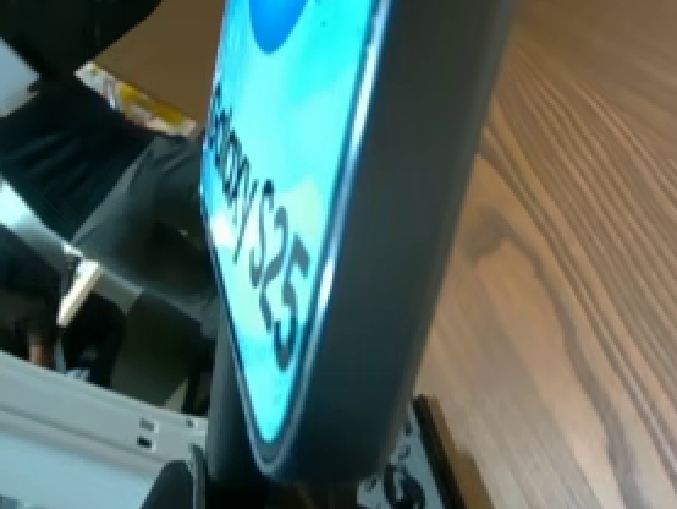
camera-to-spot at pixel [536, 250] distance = 23.0 inches
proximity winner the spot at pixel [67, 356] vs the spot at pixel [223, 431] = The spot at pixel [223, 431]
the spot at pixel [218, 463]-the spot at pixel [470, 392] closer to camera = The spot at pixel [218, 463]
